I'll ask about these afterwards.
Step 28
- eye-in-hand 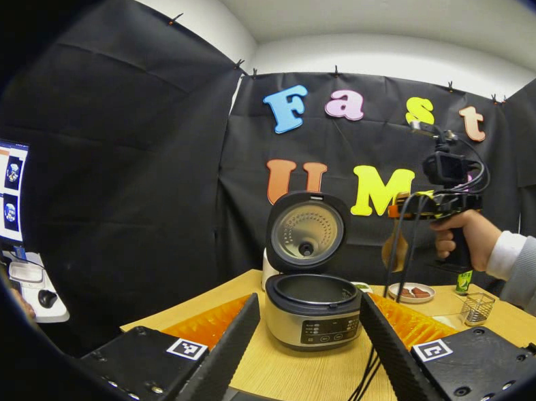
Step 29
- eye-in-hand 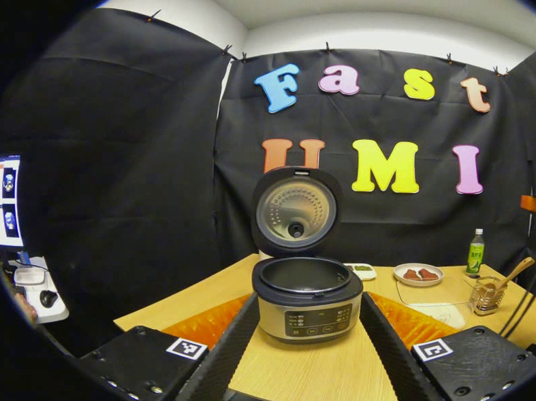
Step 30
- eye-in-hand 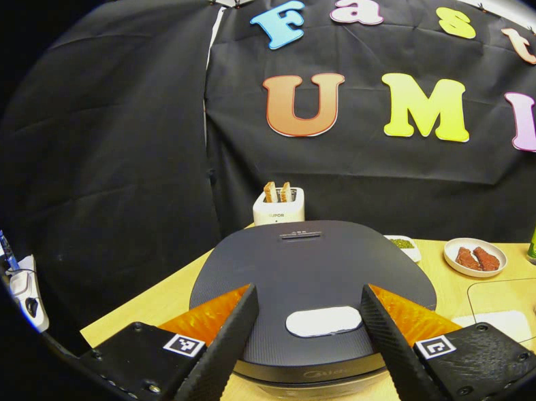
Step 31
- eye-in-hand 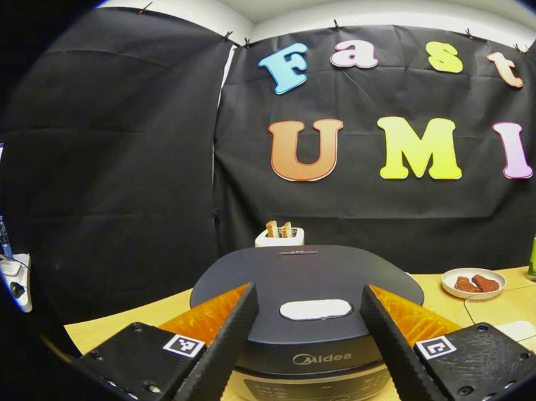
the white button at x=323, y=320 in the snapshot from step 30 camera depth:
0.123 metres.
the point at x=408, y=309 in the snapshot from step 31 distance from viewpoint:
0.091 metres.
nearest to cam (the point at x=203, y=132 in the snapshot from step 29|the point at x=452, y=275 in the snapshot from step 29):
The point at x=452, y=275 in the snapshot from step 29.
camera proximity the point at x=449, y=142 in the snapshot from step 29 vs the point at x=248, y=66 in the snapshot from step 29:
The point at x=449, y=142 in the snapshot from step 29.
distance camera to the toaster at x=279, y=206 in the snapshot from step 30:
0.531 metres.
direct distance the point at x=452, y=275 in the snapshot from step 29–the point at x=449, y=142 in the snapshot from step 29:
0.769 metres.
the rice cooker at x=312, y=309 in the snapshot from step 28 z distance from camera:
0.340 metres.
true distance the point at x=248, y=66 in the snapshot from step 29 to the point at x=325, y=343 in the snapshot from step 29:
1.609 metres.
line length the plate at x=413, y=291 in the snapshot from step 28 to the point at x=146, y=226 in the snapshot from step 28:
1.224 metres.
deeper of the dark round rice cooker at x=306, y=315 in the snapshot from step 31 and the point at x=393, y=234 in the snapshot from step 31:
The point at x=393, y=234 in the snapshot from step 31.
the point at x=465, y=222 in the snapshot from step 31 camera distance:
0.565 metres.
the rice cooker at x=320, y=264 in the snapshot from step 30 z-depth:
0.194 metres.
